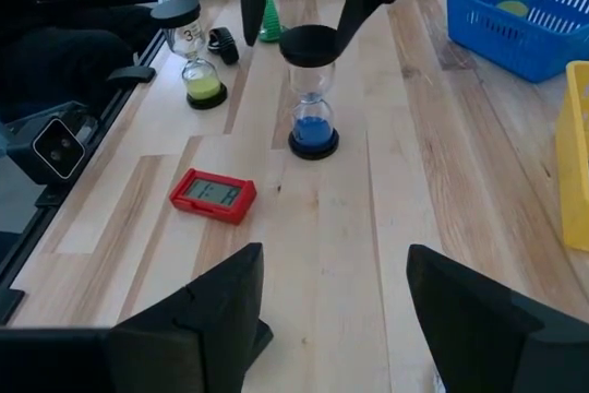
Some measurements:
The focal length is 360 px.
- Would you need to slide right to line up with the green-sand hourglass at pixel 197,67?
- no
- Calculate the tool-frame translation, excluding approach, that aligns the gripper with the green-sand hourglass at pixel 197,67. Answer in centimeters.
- You'd move 12.0 cm to the left and 5.5 cm up.
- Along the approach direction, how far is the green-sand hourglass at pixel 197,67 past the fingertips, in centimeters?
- About 29.9 cm, forward only.
